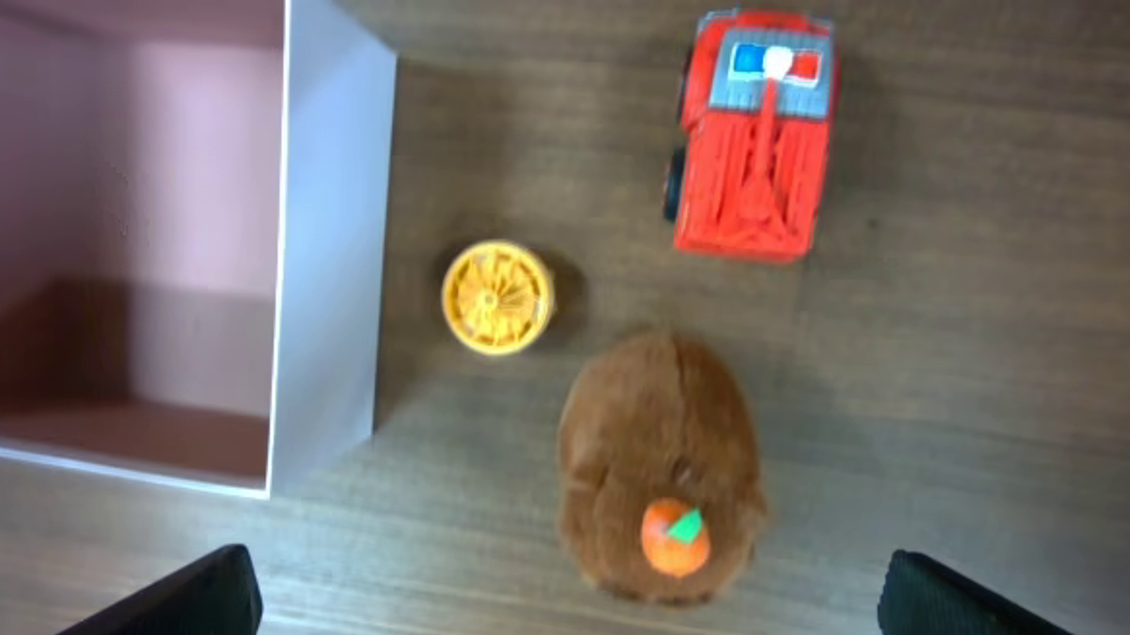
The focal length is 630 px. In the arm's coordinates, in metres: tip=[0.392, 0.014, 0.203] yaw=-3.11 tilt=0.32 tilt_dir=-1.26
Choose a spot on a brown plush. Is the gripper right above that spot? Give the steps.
Brown plush: at (655, 426)
Spot straight below the gripper: (611, 396)
Gap right in the picture ≈ 0.016 m
Gap up in the picture ≈ -0.008 m
Picture right, in the arm's axes = (cos(yaw), sin(yaw)) = (cos(-3.11), sin(-3.11)) = (-1.000, -0.032)
Picture up, in the arm's axes = (-sin(yaw), cos(yaw)) = (0.032, -1.000)
Move = gap right × picture right + gap up × picture up = 0.016 × (-1.000, -0.032) + (-0.008) × (0.032, -1.000) = (-0.016, 0.007) m
Goal = tip + move = (0.392, 0.014) + (-0.016, 0.007) = (0.376, 0.021) m
Length of the move = √((-0.016)² + 0.007²) = 0.017 m
Lined up (within 0.02 m)? 0.017 < 0.02, so yes
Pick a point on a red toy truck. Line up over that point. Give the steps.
Red toy truck: at (760, 78)
Spot straight below the gripper: (611, 396)
Gap right in the picture ≈ 0.050 m
Gap up in the picture ≈ 0.112 m
Picture right, in the arm's axes = (cos(yaw), sin(yaw)) = (cos(-3.11), sin(-3.11)) = (-1.000, -0.032)
Picture up, in the arm's axes = (-sin(yaw), cos(yaw)) = (0.032, -1.000)
Move = gap right × picture right + gap up × picture up = 0.050 × (-1.000, -0.032) + 0.112 × (0.032, -1.000) = (-0.046, -0.114) m
Goal = tip + move = (0.392, 0.014) + (-0.046, -0.114) = (0.346, -0.100) m
Length of the move = √((-0.046)² + (-0.114)²) = 0.123 m
Lined up before the move (within 0.02 m)? 0.123 ≥ 0.02, so no
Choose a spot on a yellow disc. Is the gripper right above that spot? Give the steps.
Yellow disc: at (496, 284)
Spot straight below the gripper: (611, 396)
Gap right in the picture ≈ -0.055 m
Gap up in the picture ≈ 0.040 m
Picture right, in the arm's axes = (cos(yaw), sin(yaw)) = (cos(-3.11), sin(-3.11)) = (-1.000, -0.032)
Picture up, in the arm's axes = (-sin(yaw), cos(yaw)) = (0.032, -1.000)
Move = gap right × picture right + gap up × picture up = -0.055 × (-1.000, -0.032) + 0.040 × (0.032, -1.000) = (0.056, -0.038) m
Goal = tip + move = (0.392, 0.014) + (0.056, -0.038) = (0.448, -0.024) m
Length of the move = √(0.056² + (-0.038)²) = 0.068 m
Lined up (within 0.02 m)? 0.068 ≥ 0.02, so no
